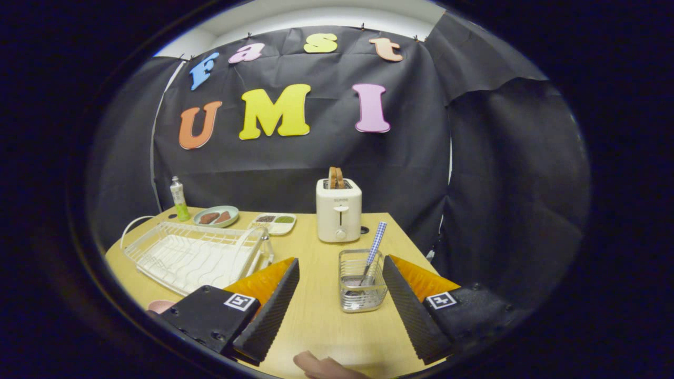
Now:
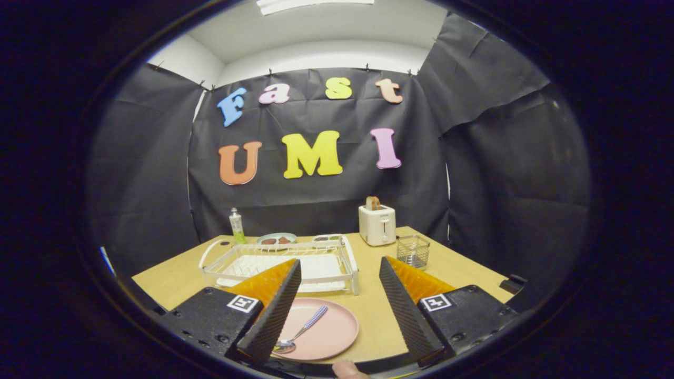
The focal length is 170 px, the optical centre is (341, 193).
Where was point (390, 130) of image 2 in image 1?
[381, 88]
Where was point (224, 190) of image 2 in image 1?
[180, 155]
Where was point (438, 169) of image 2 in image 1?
[439, 142]
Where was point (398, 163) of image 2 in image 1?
[386, 127]
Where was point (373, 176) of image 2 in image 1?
[348, 140]
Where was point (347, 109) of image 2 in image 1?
[327, 62]
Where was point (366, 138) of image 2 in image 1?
[347, 94]
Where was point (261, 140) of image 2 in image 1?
[222, 99]
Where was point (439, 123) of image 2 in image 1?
[448, 89]
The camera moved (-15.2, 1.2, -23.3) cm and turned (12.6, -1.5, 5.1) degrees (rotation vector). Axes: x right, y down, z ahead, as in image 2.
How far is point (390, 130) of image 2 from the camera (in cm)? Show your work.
Same point in image 1: (381, 88)
Lens distortion: too large to triangulate
Depth ≈ 100.4 cm
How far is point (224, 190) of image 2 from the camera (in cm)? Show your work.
Same point in image 1: (180, 155)
Lens distortion: too large to triangulate
Depth ≈ 90.0 cm
